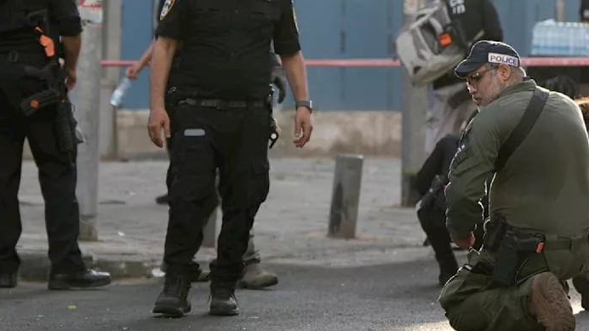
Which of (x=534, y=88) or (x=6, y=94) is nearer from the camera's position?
(x=534, y=88)

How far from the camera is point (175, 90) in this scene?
29.0 ft

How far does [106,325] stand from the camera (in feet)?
27.5

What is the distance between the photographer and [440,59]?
495 inches

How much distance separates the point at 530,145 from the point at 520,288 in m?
0.58

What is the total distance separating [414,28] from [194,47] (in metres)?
4.16

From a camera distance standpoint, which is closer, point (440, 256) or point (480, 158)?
point (480, 158)

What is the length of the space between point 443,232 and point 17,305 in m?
2.24

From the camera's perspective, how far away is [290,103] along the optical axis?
20.2 m

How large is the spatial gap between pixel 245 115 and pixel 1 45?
5.25 ft

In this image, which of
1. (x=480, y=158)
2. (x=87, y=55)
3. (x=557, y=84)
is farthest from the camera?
(x=87, y=55)

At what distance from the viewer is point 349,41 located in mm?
20671

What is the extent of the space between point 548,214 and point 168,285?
1654mm

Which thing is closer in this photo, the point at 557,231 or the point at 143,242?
the point at 557,231

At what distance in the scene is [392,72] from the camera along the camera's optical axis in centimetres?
2131

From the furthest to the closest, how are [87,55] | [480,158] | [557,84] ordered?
[87,55] > [557,84] > [480,158]

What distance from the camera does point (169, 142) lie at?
30.0 feet

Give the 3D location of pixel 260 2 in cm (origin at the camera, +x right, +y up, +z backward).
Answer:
(-15, 71, -880)

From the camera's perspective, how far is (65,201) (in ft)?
32.5

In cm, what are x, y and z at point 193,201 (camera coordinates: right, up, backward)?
(-43, -15, -866)

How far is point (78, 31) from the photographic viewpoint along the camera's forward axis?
9.82 meters

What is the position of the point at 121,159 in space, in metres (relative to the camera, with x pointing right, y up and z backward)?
(-1.59, 0.05, -18.56)

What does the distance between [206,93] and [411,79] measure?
4279 mm
